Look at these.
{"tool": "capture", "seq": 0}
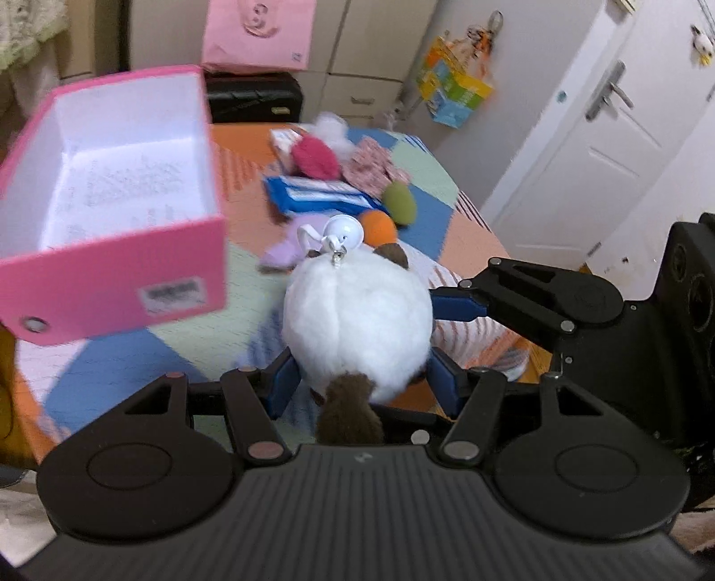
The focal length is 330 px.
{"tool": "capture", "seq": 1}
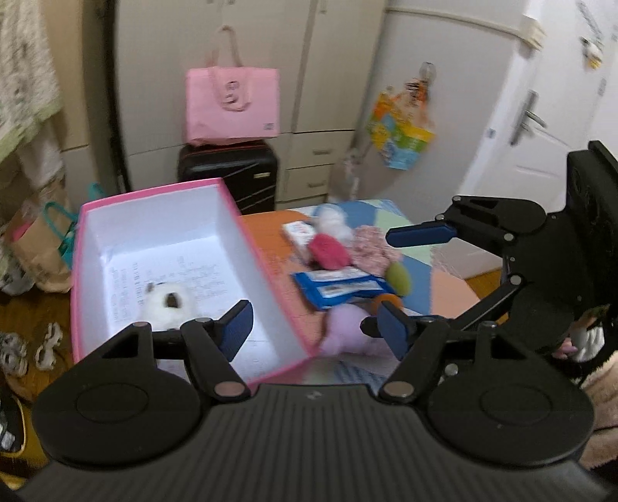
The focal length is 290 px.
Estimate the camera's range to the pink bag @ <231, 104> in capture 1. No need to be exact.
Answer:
862 millimeters
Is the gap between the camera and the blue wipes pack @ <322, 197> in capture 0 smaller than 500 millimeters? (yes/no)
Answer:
Yes
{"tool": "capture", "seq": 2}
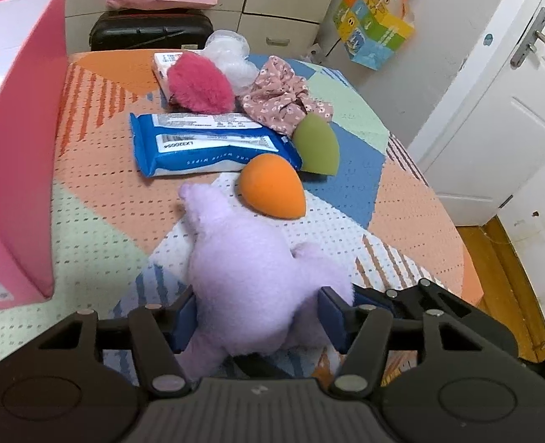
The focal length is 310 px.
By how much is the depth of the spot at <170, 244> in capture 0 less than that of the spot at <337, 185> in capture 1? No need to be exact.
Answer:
1293 millimeters
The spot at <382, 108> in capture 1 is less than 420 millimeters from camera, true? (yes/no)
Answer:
No
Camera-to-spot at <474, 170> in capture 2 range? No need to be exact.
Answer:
984 millimeters
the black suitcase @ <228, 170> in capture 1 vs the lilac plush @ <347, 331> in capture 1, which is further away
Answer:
The black suitcase
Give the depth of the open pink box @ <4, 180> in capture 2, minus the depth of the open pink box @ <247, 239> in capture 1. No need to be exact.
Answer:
-227 millimeters
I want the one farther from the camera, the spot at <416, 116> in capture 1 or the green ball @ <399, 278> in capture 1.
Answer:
The spot at <416, 116> in capture 1
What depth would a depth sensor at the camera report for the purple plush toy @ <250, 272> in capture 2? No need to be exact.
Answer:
140 millimeters
